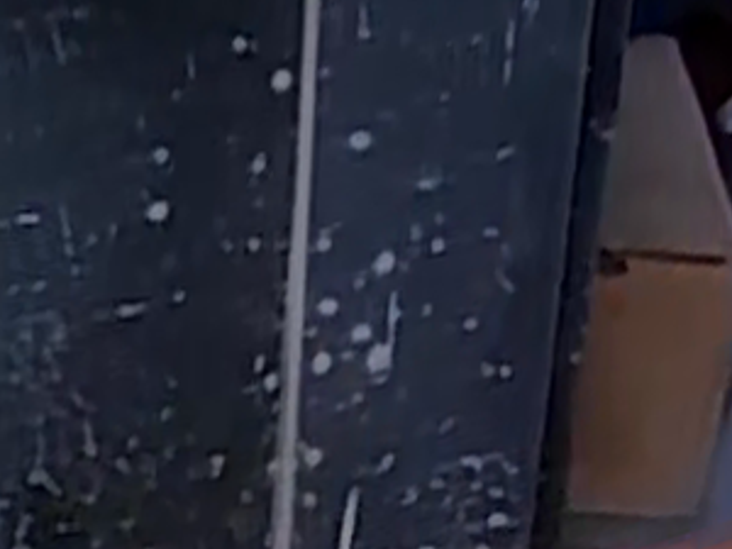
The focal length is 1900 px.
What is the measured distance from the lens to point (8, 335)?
63.6 cm

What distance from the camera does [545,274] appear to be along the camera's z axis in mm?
590

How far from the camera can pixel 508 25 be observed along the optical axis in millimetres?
553

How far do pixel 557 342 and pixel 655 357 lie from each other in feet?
0.977

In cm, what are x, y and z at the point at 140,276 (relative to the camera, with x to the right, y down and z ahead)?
(-7.3, 0.1, 62.3)

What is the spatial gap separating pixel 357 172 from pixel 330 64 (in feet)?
0.121

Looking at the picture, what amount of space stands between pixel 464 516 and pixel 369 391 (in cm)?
5.5

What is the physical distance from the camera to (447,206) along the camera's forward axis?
579 mm

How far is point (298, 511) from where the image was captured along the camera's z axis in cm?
63.9

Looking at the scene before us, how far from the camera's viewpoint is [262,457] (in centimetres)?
64.8

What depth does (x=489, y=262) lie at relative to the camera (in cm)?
58.4

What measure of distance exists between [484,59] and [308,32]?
57 millimetres

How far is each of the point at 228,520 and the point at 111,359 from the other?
73 mm

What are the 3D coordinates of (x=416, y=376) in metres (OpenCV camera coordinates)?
(0.016, 0.033, 0.607)

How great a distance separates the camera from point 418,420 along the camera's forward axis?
61.3 centimetres

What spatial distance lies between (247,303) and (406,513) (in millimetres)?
87

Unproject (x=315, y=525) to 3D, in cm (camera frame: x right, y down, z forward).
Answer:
(-1.7, 8.4, 63.9)

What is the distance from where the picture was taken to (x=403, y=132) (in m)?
0.568

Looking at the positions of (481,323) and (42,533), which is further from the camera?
(42,533)
